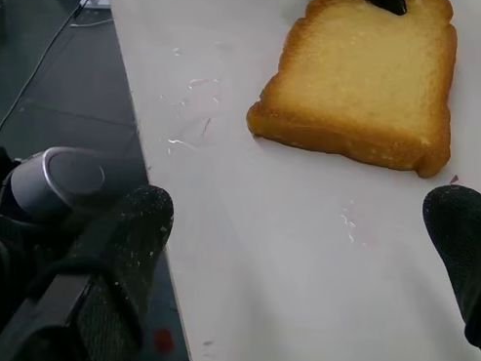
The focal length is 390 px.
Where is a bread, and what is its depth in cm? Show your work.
Location: (359, 89)
Opposite edges: (284, 48), (449, 88)
Span in pixels = √((449 − 284)² + (88 − 48)²) = 170 px
Real span ≈ 10.4 cm
Depth = focal length × real span ÷ span in pixels = 390 × 10.4 ÷ 170 = 23.9 cm
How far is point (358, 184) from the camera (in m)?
0.220
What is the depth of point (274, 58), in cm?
27.9
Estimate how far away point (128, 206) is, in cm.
8.7
